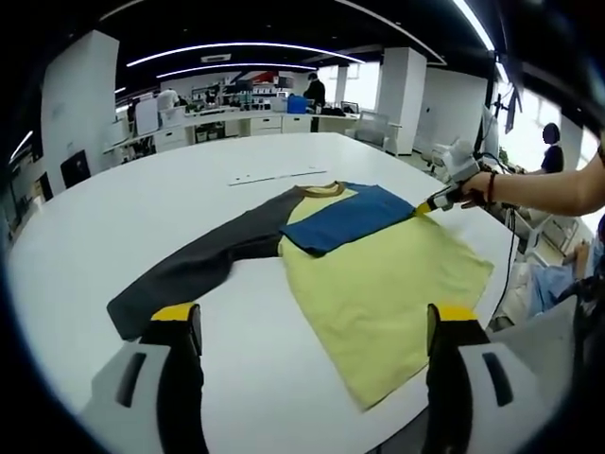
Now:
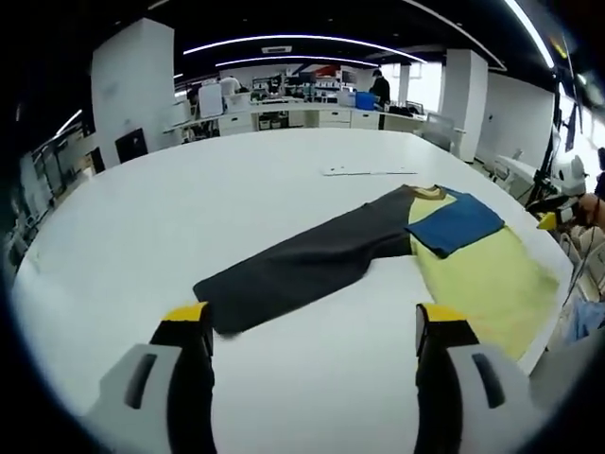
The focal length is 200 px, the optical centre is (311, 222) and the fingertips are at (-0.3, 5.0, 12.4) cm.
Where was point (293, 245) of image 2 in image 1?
[173, 258]
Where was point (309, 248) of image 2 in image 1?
[183, 259]
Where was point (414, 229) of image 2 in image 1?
[289, 230]
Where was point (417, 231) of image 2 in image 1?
[291, 231]
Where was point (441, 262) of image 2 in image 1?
[317, 261]
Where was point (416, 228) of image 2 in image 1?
[292, 229]
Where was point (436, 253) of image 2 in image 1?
[309, 253]
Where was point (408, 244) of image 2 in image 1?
[276, 246]
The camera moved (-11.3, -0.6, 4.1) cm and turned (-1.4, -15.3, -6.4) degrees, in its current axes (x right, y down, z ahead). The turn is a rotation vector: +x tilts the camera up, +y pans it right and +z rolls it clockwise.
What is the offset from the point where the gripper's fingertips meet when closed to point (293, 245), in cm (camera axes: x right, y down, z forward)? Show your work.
In image 1: (173, 258)
Lens distortion: too large to triangulate
Estimated depth: about 28.8 cm
Right of the camera = (x - centre x) * depth / focal length = (293 - 311) * 28.8 / 200 = -2.6 cm
Down from the camera = (y - centre y) * depth / focal length = (245 - 222) * 28.8 / 200 = 3.3 cm
From the fingertips = (right, down, depth) - fingertips = (-2.6, 3.3, 28.8) - (-0.3, 5.0, 12.4) = (-2.3, -1.7, 16.4) cm
Between the fingers? no
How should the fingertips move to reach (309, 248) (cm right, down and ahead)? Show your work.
In image 1: (183, 259)
Lens distortion: too large to triangulate
Estimated depth: about 27.9 cm
Right of the camera = (x - centre x) * depth / focal length = (309 - 311) * 27.9 / 200 = -0.3 cm
Down from the camera = (y - centre y) * depth / focal length = (248 - 222) * 27.9 / 200 = 3.6 cm
From the fingertips = (right, down, depth) - fingertips = (-0.3, 3.6, 27.9) - (-0.3, 5.0, 12.4) = (0.0, -1.4, 15.5) cm
Between the fingers? no
